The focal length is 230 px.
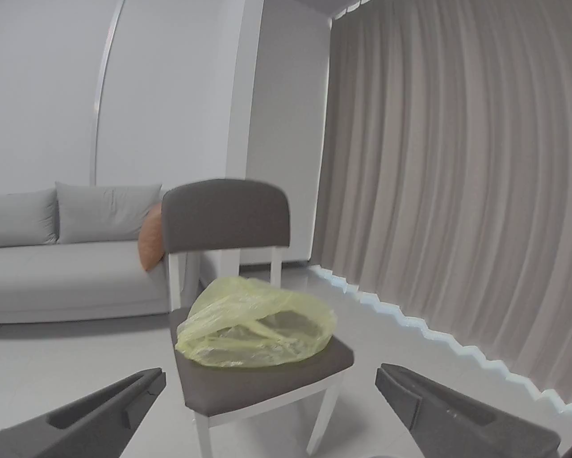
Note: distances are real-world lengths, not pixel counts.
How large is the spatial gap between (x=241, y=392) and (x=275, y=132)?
6.909 ft

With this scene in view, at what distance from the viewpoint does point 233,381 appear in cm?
34.9

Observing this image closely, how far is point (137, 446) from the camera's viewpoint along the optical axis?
1.429 ft

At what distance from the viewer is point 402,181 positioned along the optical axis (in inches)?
64.95

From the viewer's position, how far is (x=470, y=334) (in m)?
1.130

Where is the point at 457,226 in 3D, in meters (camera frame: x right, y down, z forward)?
(1.074, -0.041, 1.272)

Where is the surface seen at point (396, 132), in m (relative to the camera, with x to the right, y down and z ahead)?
(0.864, -0.767, 1.682)

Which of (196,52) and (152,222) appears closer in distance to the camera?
(152,222)

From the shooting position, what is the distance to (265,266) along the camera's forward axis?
7.347 feet

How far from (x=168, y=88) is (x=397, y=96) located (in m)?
1.771

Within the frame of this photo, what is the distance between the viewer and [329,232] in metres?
2.282

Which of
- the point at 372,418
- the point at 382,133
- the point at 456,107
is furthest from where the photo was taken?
the point at 382,133

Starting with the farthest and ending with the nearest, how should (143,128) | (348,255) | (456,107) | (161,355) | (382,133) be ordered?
(348,255) → (382,133) → (143,128) → (456,107) → (161,355)

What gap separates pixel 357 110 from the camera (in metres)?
1.955

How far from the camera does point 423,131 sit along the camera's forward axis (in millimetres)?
1507

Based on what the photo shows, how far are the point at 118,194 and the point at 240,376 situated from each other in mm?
1443

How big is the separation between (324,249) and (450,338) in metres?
1.382

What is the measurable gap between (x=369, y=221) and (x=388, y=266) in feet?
1.338

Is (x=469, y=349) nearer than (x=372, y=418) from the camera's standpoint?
No

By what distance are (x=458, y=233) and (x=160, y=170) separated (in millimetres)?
2106

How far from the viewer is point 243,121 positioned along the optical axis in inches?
45.97

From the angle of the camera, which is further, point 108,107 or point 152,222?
point 108,107

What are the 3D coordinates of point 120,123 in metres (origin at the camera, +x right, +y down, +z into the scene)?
(-1.197, -0.817, 1.393)
